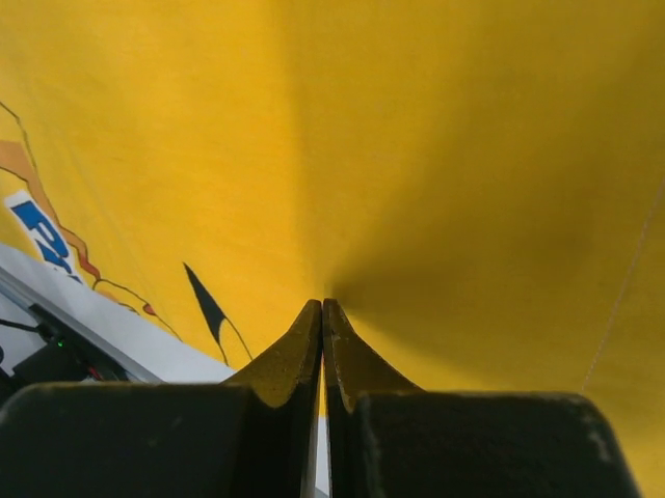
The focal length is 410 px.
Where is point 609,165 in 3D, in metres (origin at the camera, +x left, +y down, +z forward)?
(-0.053, -0.017, 0.077)

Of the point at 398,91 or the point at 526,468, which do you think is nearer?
the point at 526,468

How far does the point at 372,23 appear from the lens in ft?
0.286

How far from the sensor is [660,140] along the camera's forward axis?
7.0 centimetres

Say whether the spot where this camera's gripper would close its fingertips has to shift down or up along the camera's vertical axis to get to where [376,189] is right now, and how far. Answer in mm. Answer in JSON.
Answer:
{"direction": "up", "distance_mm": 37}

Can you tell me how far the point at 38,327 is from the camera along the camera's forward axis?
1.737 ft

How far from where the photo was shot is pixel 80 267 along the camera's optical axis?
0.314 meters

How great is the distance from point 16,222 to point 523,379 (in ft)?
1.337

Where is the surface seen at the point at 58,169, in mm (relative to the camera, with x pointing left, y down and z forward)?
(156, -47, 229)

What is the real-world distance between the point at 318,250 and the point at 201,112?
6.0cm

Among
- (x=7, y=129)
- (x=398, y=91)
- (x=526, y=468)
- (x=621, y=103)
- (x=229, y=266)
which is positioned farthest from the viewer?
(x=7, y=129)

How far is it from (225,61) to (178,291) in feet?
0.485

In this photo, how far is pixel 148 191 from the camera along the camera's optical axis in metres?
0.184

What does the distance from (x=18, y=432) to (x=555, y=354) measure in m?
0.115

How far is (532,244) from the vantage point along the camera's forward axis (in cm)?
9.5

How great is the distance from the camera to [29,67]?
0.598 feet

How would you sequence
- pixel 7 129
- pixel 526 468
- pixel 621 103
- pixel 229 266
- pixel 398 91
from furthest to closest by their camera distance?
pixel 7 129 → pixel 229 266 → pixel 398 91 → pixel 621 103 → pixel 526 468

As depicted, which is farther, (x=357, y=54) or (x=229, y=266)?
(x=229, y=266)

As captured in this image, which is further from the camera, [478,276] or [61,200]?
[61,200]

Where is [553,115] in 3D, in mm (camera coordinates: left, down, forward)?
(-42, -26, 77)

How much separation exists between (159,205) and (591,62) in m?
0.169

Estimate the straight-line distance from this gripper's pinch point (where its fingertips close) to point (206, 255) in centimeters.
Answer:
6.9

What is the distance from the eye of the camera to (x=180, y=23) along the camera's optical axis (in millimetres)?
117

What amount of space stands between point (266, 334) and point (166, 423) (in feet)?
0.553

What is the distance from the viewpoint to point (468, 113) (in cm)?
8.6

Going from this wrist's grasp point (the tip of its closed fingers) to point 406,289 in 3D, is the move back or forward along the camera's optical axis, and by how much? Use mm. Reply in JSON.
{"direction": "back", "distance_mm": 22}

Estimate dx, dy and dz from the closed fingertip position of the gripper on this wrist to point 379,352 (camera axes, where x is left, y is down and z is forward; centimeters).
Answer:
(-2.1, 1.7, 0.4)
